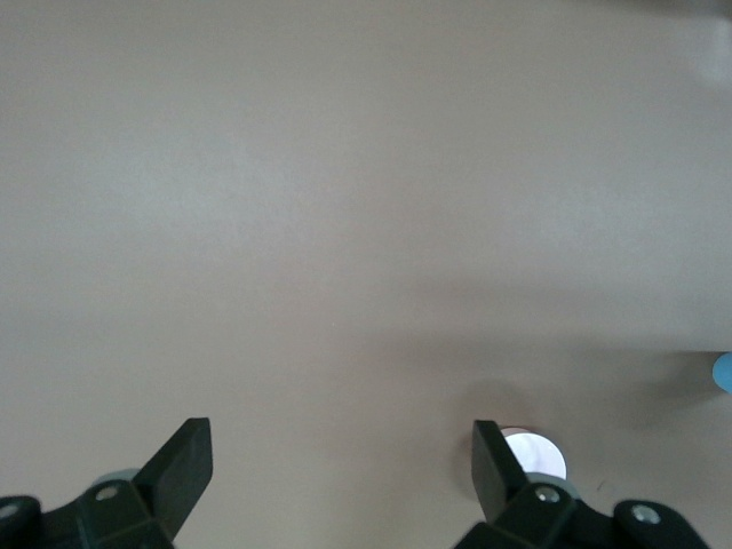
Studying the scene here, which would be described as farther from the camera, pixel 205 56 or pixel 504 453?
pixel 205 56

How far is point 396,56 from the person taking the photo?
57.4 centimetres

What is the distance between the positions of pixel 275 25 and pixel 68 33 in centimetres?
26.1

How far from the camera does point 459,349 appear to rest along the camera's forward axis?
2.005 feet

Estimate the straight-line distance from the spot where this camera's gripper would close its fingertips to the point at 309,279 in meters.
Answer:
0.441

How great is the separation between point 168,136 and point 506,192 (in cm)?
45.0

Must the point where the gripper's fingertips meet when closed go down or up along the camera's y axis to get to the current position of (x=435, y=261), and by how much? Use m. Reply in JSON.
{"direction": "up", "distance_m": 0.087}

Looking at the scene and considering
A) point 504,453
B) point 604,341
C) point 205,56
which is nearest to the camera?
point 504,453

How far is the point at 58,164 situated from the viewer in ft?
1.873

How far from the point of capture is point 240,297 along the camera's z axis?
59.5cm

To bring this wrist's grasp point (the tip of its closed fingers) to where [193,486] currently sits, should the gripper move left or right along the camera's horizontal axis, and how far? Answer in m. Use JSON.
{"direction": "left", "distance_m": 0.045}

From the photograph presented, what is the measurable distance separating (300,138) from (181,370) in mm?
349

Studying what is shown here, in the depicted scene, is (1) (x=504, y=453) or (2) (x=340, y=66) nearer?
(1) (x=504, y=453)

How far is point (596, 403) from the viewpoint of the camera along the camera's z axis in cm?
62.5

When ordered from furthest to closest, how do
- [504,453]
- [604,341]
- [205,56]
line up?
[604,341] > [205,56] > [504,453]

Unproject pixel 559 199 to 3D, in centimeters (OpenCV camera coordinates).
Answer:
(25.8, -10.8, 59.8)

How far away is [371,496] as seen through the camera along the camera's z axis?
626mm

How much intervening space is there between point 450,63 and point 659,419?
0.577 metres

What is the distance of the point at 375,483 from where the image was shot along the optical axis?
62.5 cm

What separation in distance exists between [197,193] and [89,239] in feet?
0.509

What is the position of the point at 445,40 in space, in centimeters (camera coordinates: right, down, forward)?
(9.9, -31.1, 57.4)

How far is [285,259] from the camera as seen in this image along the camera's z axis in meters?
0.592

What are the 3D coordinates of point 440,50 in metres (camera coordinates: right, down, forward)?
(0.093, -0.298, 0.575)

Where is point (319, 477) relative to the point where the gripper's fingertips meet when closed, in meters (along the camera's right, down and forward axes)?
(-0.060, 0.216, 0.457)

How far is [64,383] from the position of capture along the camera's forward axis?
1.958ft

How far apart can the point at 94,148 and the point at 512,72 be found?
556 millimetres
